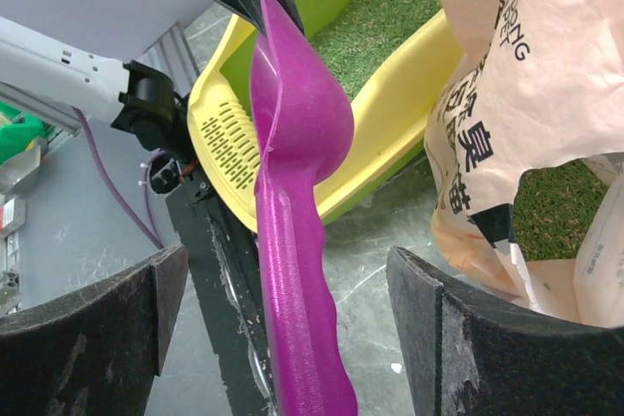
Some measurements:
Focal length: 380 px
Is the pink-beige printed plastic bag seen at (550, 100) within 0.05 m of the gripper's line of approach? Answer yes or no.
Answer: No.
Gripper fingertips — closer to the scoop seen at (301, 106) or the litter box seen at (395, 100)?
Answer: The scoop.
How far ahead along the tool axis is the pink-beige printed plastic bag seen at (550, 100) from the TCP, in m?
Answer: Approximately 0.049 m.
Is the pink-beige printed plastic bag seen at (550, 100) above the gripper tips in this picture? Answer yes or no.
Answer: Yes.
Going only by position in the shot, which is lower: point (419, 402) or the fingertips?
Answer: Point (419, 402).
